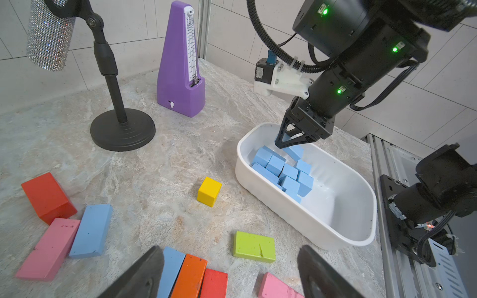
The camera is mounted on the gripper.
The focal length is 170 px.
Tell me whether the orange brick near (50, 202) needs to go down or up in the image to reach the pink block near (42, 264). Answer: down
Which sideways direction should the gripper take to stay clear of the orange brick near (50, 202)? Answer: right
The gripper should back off from the pink block near (42, 264); which way should it move sideways? Answer: right
Which sideways direction should the gripper take to line up with the blue brick near (90, 239)? Answer: left
